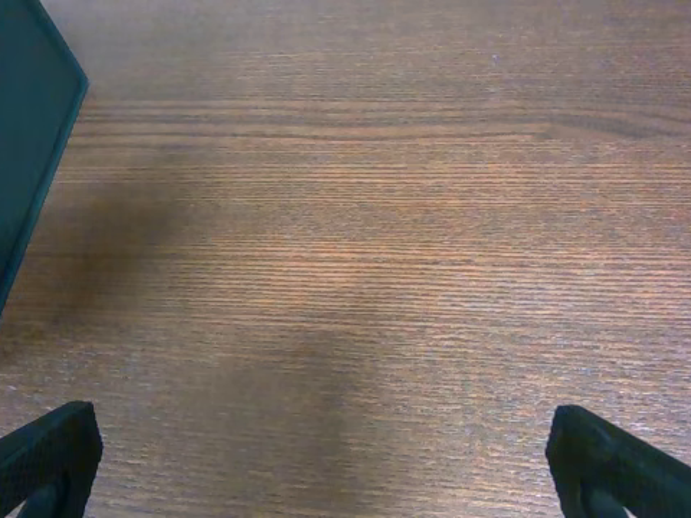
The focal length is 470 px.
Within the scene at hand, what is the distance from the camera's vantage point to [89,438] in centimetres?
9.0

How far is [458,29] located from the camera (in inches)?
11.24

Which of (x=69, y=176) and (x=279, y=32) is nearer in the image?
(x=69, y=176)

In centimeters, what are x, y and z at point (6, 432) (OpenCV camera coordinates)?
(-13.6, 7.0, 17.9)

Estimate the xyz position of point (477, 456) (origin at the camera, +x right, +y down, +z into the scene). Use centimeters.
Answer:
(4.7, 7.1, 17.0)

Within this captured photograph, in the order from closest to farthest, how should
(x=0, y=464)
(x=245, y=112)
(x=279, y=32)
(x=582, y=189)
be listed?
(x=0, y=464) < (x=582, y=189) < (x=245, y=112) < (x=279, y=32)

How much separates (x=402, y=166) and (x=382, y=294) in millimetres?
71

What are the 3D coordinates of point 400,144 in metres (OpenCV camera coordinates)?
(0.028, -0.059, 0.243)

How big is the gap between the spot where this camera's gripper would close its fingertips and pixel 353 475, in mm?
86

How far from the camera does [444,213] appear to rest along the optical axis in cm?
22.1

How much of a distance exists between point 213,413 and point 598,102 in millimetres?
244

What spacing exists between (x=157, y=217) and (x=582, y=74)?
9.46 inches

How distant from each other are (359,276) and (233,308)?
0.056 metres

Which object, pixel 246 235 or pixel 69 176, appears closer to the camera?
pixel 246 235

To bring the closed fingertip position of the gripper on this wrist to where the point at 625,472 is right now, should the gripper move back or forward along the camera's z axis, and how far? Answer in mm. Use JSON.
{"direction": "back", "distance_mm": 21}

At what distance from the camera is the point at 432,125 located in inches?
9.76

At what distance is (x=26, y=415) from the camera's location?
7.16 inches

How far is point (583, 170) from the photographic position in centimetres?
23.0

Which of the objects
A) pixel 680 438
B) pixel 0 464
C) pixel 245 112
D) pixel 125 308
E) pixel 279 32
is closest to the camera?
pixel 0 464

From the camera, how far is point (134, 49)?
0.293m

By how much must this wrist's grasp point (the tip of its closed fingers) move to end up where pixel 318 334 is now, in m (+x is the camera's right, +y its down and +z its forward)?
(-0.006, -0.003, 0.100)

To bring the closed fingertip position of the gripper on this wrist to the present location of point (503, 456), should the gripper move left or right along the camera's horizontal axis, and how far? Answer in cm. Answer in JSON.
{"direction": "right", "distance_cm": 6.1}

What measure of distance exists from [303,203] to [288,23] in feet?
0.470

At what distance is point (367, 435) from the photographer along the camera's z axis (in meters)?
0.175

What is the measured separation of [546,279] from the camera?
203 millimetres

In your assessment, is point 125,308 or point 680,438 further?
point 125,308

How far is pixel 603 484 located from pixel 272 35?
29.2cm
